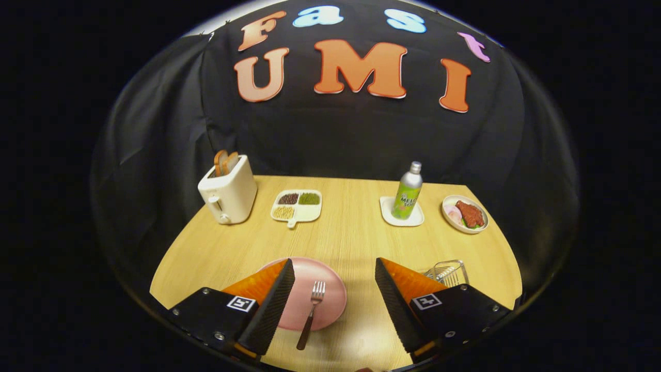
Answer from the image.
Query: Pick the nearer of point (336, 248) and the fork seen at (311, 312).
Result: The fork seen at (311, 312)
Query: Which is the closer of the two, the bottle seen at (408, 191) or point (315, 198)?
Result: The bottle seen at (408, 191)
Query: Can you see whether point (315, 75) or the pink plate seen at (330, 289) is farther from the camera?
Result: Point (315, 75)
